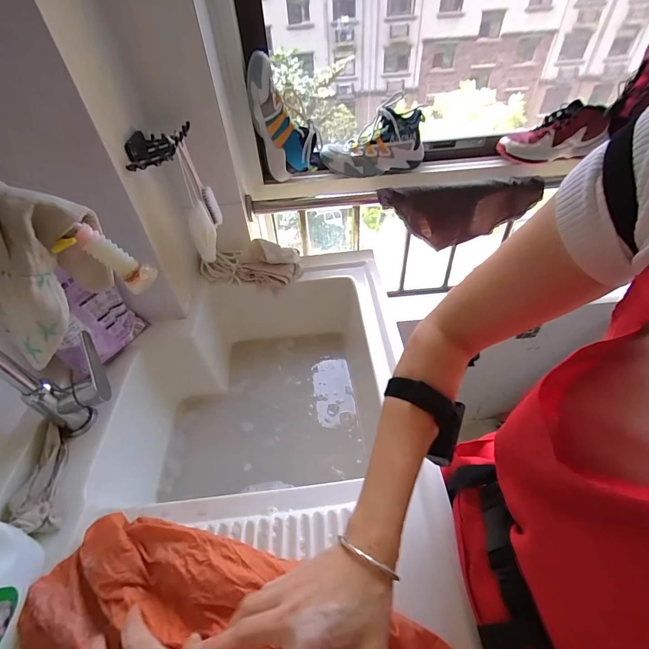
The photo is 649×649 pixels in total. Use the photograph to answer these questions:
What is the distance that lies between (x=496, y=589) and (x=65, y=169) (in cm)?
90.3

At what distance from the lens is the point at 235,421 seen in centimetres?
71.3

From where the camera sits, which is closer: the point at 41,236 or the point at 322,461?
the point at 41,236

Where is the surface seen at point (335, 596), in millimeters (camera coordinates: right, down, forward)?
(8, 208, 264)

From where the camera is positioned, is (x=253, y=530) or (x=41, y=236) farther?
(x=253, y=530)

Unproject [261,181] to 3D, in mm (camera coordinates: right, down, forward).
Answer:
(-152, -342, 828)

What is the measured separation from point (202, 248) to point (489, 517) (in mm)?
605

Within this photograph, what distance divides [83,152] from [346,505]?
0.747 meters

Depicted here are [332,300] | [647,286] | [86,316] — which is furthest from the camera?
[332,300]

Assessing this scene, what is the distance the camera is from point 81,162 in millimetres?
651

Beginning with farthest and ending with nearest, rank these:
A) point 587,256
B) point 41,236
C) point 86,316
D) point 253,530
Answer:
point 86,316, point 253,530, point 41,236, point 587,256

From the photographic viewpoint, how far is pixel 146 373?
2.219 feet

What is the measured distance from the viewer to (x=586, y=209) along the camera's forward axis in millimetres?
233

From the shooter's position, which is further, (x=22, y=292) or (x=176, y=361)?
(x=176, y=361)

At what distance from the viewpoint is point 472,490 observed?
0.371 metres

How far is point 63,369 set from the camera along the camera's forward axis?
1.931 feet

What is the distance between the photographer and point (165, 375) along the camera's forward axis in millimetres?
706

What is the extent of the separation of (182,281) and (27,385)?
303 millimetres

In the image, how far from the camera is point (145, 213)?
57.7 centimetres

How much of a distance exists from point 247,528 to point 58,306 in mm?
343

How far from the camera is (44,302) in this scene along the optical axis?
36.9 centimetres

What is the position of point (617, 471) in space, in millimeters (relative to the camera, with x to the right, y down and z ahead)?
(171, 86, 202)

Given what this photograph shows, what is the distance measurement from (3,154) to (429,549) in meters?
0.936
